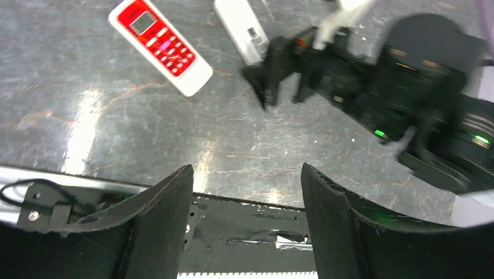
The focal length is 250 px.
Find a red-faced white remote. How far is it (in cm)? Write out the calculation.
Position in the image: (136, 18)
Endpoints: (147, 59), (175, 29)
Span in pixels = √((175 − 147)² + (59 − 29)²) = 41 px
True span ≈ 5.3 cm
Distance = focal length × true span ÷ span in pixels = 250 × 5.3 ÷ 41 = 32.3 cm
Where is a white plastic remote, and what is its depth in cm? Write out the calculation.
Position in the image: (244, 24)
Endpoints: (229, 35), (257, 19)
Span in pixels = √((257 − 229)² + (35 − 19)²) = 32 px
True span ≈ 4.8 cm
Distance = focal length × true span ÷ span in pixels = 250 × 4.8 ÷ 32 = 37.5 cm
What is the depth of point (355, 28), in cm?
48.4
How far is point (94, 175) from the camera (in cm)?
30.8
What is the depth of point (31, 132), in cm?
27.7
